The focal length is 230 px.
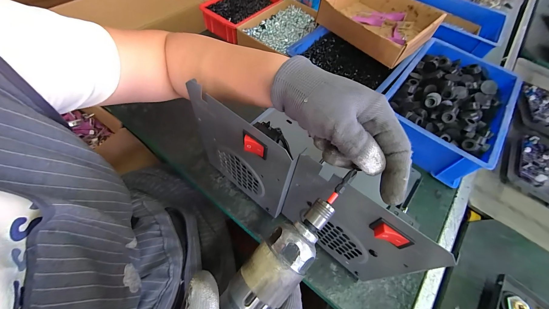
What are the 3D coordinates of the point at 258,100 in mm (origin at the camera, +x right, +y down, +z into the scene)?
(-17, -57, 244)

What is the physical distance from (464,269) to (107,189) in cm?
50.5

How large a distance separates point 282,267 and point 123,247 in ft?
0.672

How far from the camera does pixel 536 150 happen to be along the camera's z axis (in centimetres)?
46.2

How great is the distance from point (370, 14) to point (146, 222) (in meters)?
0.642

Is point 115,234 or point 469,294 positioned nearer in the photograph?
point 115,234

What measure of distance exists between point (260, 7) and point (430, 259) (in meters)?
0.636

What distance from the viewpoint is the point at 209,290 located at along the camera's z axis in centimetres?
15.7

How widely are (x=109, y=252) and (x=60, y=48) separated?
206 mm

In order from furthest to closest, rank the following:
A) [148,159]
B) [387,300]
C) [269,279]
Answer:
[148,159]
[387,300]
[269,279]

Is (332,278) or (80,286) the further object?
(332,278)

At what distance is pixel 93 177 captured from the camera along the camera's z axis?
24.0 cm

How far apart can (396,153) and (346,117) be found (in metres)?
0.050

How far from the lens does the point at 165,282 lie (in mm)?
337

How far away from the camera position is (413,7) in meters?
0.531

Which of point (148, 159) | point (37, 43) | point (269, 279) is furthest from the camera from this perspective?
point (148, 159)

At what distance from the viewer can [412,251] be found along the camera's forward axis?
0.664ft

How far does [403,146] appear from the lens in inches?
7.09

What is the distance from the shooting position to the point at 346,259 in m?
0.311

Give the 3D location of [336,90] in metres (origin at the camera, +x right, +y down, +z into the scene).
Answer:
(0.049, -0.049, 0.180)

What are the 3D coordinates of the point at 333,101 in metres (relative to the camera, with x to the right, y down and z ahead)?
(0.045, -0.040, 0.177)

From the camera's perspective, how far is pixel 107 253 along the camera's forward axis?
246mm

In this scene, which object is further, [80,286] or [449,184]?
[449,184]
